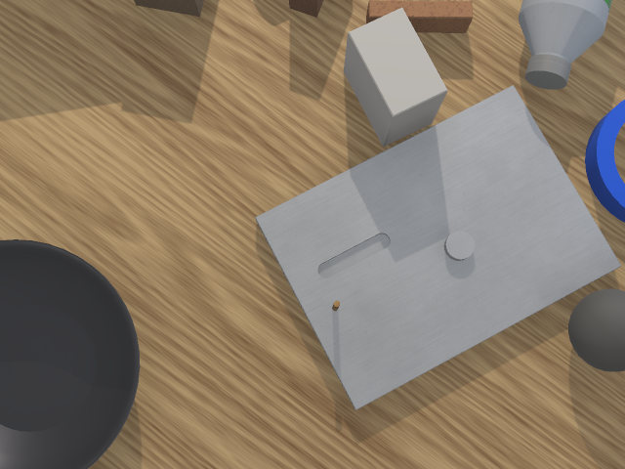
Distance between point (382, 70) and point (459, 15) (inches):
3.8
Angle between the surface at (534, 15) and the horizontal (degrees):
62
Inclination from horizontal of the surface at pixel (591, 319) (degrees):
49
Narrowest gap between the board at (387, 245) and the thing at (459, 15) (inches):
2.2
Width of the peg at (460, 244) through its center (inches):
0.8
